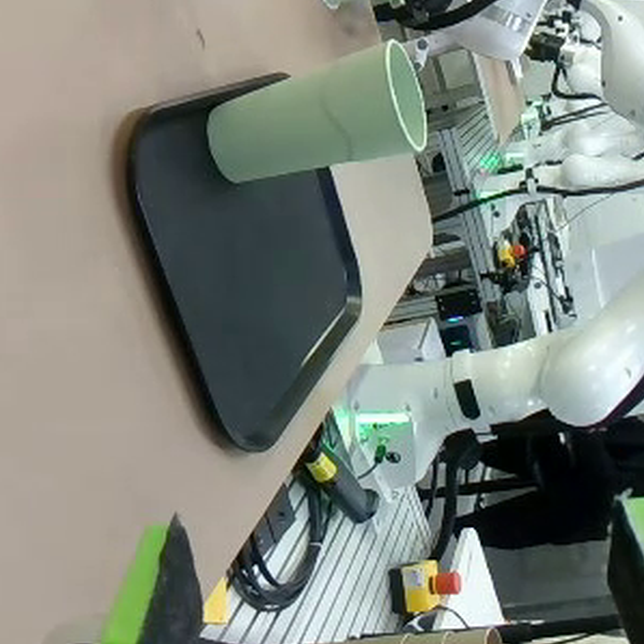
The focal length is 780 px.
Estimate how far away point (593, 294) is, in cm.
265.5
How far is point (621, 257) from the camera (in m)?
2.64
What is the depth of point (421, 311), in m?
2.74
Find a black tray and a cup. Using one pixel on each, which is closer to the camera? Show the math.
Black tray: at (255, 266), depth ≈ 63.3 cm
Cup: at (347, 110), depth ≈ 55.2 cm
Comparison: 55.2 < 63.3
Closer to the camera: cup
